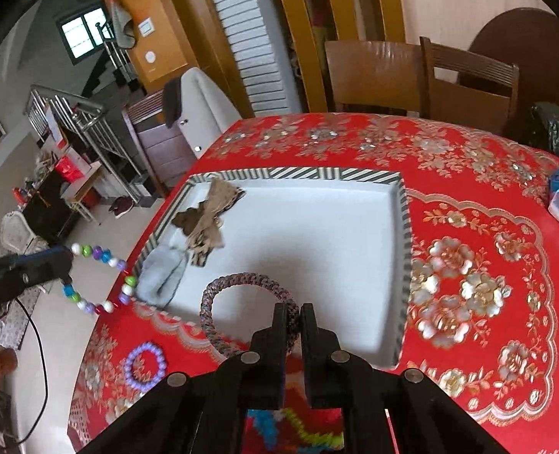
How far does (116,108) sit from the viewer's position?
2.149m

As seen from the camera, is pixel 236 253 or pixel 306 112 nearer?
pixel 236 253

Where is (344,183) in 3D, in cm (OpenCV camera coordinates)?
(8.7, -5.9, 30.7)

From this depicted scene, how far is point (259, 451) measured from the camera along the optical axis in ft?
0.462

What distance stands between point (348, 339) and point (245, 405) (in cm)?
16.2

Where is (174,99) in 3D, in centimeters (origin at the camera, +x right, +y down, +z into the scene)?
(-38.0, -47.0, 71.0)

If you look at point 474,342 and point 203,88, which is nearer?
point 474,342

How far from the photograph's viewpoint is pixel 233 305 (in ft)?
0.811

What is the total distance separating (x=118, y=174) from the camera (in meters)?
1.796

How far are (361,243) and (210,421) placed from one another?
241 millimetres

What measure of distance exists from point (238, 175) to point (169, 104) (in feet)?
2.036

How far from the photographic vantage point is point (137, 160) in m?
1.959

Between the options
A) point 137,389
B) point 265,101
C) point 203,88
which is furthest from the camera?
point 265,101

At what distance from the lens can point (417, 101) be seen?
669 millimetres

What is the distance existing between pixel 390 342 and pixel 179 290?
251 millimetres

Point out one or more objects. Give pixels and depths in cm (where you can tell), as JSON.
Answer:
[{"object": "purple bead bracelet", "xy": [145, 366]}, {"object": "red patterned tablecloth", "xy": [477, 246], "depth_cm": 21.3}, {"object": "grey braided bracelet", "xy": [243, 285]}, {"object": "tray", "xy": [405, 228], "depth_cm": 22.7}]

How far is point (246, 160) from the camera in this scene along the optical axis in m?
0.436

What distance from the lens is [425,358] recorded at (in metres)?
0.162
